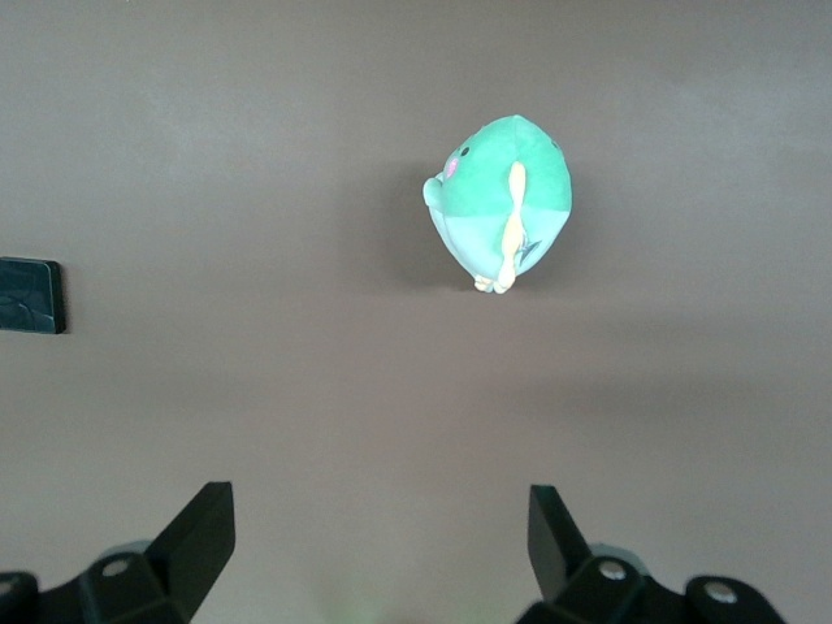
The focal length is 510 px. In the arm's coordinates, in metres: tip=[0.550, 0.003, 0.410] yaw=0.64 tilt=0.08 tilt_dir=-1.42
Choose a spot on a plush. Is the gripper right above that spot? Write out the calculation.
Plush: pixel (498, 200)
Going straight down, the gripper lands at: (420, 298)
Error right in the image ≈ 0.064 m
Error up in the image ≈ 0.101 m
Image right, in the arm's axes = (cos(yaw), sin(yaw)) = (cos(0.64), sin(0.64)) = (0.802, 0.597)
Image up, in the arm's axes = (-sin(yaw), cos(yaw)) = (-0.597, 0.802)
Move = error right × image right + error up × image up = 0.064 × (0.802, 0.597) + 0.101 × (-0.597, 0.802) = (-0.009, 0.119) m
New position = tip + move = (0.550, 0.003) + (-0.009, 0.119) = (0.541, 0.122) m
Length of the move = √((-0.009)² + 0.119²) = 0.119 m
Lined up (within 0.02 m)? 0.119 ≥ 0.02, so no
